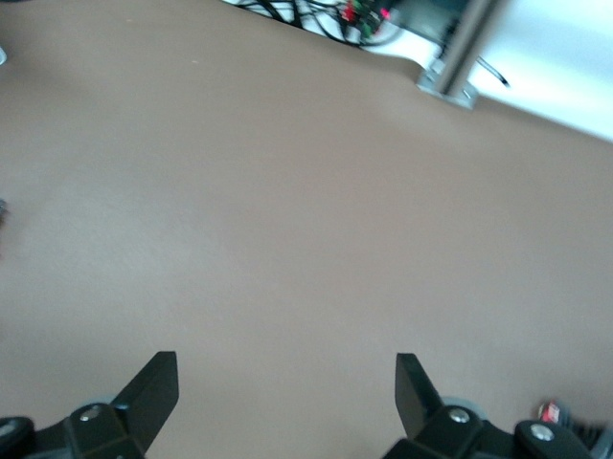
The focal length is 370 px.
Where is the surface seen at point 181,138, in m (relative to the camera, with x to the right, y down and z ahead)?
(-0.175, -0.131, 0.506)

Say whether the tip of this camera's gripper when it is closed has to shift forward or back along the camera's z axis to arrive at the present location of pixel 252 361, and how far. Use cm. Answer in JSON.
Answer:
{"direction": "forward", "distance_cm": 24.2}

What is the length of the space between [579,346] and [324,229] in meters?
0.324

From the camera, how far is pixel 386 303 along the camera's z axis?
1.422 ft

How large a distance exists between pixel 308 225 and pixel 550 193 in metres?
0.326

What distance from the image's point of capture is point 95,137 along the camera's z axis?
50.3 cm

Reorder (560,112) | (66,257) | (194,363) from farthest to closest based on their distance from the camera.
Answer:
(560,112) → (66,257) → (194,363)

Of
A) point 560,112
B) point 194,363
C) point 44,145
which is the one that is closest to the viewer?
point 194,363

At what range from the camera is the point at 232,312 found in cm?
42.5

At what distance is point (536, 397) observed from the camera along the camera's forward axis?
400 millimetres

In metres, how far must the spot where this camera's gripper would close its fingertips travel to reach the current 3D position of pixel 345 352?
0.263

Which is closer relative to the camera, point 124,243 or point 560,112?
point 124,243

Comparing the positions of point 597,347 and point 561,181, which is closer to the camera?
point 597,347

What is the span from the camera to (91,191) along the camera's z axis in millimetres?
474

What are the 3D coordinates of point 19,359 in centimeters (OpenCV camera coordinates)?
(-31.6, 13.7, 40.1)

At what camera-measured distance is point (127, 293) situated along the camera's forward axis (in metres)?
0.430

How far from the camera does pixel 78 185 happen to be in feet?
1.567

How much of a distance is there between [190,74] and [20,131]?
24.3 centimetres

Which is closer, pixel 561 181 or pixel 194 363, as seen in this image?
pixel 194 363

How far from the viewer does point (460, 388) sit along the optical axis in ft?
1.318

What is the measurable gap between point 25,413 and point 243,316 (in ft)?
0.794

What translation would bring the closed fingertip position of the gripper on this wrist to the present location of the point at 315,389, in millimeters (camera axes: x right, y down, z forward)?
(17, 106, 234)

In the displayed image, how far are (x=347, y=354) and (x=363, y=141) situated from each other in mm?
283

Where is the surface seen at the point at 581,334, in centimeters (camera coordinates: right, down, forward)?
(31.5, 11.7, 42.5)

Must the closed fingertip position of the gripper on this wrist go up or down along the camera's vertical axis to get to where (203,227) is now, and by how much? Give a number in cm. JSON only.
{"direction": "up", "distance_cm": 7.0}

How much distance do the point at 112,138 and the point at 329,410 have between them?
17.51 inches

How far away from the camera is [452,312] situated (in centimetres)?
43.2
